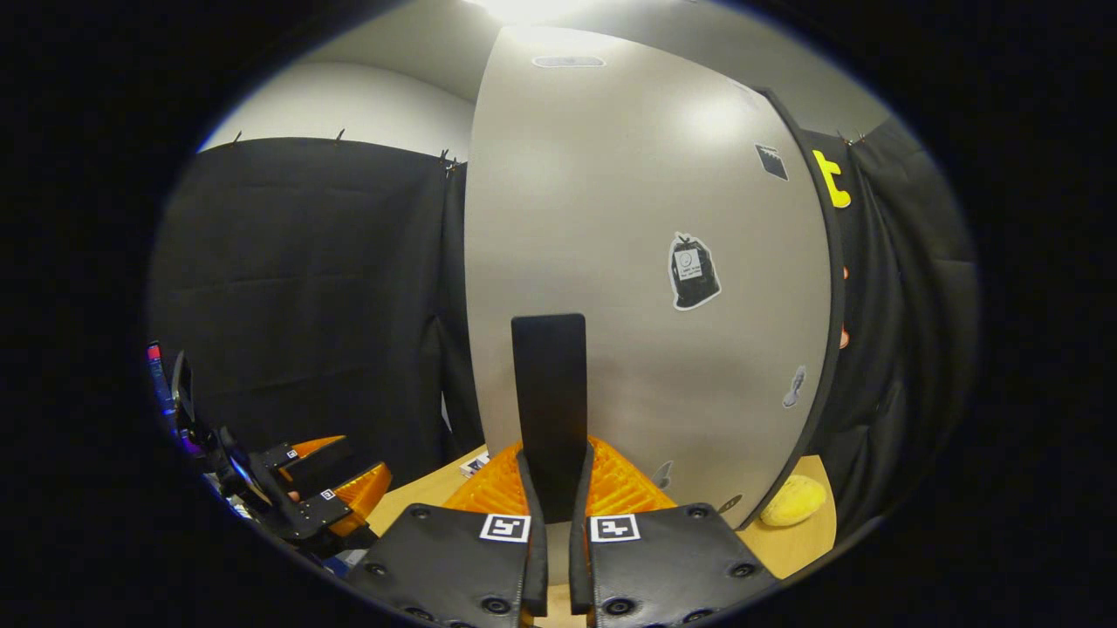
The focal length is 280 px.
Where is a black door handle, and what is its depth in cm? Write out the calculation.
Location: (549, 384)
Edge pixels: (520, 420), (588, 416)
Size in the image = √((588 − 520)² + (420 − 416)²) = 68 px
Real size ≈ 3.4 cm
Depth = focal length × real size / size in the image = 280 × 3.4 / 68 = 14.0 cm
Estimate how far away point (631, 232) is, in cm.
15.6
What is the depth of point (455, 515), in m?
0.062
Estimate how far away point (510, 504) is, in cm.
8.0
